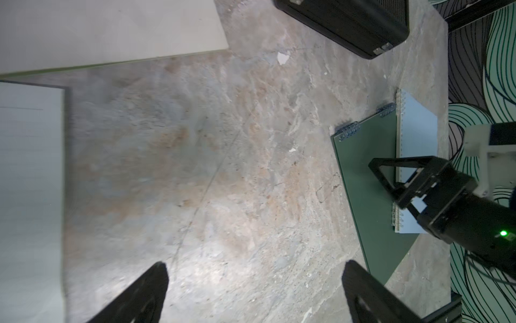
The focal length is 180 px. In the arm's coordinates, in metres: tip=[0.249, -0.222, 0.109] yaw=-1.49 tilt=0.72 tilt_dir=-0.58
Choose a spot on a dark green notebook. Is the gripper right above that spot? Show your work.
Dark green notebook: pixel (386, 246)
Where the gripper would land: (207, 225)
Error right in the picture ≈ 0.321 m
Error up in the picture ≈ -0.068 m
Picture right, in the arm's axes = (cos(yaw), sin(yaw)) = (cos(-1.49), sin(-1.49)) = (0.081, -0.997)
Picture up, in the arm's axes = (-sin(yaw), cos(yaw)) = (0.997, 0.081)
Move = error right × picture right + error up × picture up = 0.321 × (0.081, -0.997) + (-0.068) × (0.997, 0.081) = (-0.042, -0.326) m
Goal = tip + move = (0.249, -0.222) + (-0.042, -0.326) = (0.207, -0.548) m
Length of the move = √((-0.042)² + (-0.326)²) = 0.329 m
Lined up (within 0.02 m)? 0.329 ≥ 0.02, so no
